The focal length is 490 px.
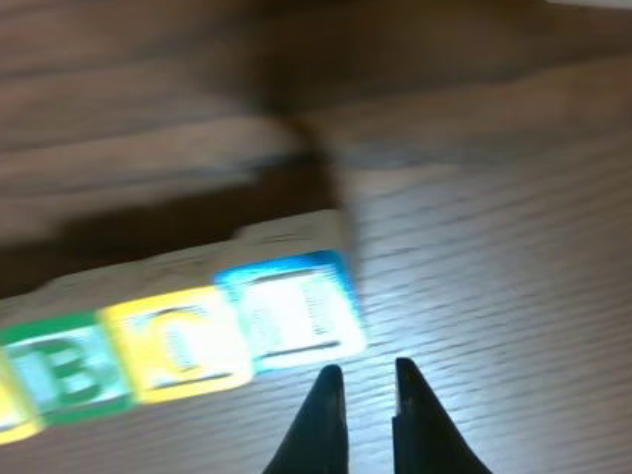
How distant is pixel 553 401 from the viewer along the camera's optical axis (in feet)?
0.538

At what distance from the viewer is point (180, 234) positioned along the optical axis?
151mm

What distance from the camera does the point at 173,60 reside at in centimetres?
13.3

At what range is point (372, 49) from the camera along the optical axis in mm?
129

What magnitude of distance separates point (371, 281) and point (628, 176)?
8.2cm

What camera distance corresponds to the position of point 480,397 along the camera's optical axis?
0.541 ft

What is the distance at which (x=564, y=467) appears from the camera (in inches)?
6.82

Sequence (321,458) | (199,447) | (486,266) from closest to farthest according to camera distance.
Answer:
(321,458)
(486,266)
(199,447)

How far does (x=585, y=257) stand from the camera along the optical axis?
0.145m

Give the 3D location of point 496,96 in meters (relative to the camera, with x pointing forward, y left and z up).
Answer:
(0.131, -0.050, 0.039)

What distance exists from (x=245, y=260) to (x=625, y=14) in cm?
11.8

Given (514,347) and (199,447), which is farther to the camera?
(199,447)

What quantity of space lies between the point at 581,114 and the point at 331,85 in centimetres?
7.0

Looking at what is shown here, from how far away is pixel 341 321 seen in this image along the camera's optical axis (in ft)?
0.406

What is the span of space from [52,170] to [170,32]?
2.09 inches

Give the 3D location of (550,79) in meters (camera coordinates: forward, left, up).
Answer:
(0.128, -0.064, 0.043)

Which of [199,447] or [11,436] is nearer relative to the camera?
[11,436]

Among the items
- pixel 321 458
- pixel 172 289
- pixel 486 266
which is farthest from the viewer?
pixel 486 266

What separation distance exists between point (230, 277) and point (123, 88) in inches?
2.39

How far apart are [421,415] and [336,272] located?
0.173 ft

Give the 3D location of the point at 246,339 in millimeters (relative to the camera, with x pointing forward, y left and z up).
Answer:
(126, 17, -26)

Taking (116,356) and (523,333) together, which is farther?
(523,333)

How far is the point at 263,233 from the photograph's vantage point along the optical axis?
14.0 centimetres
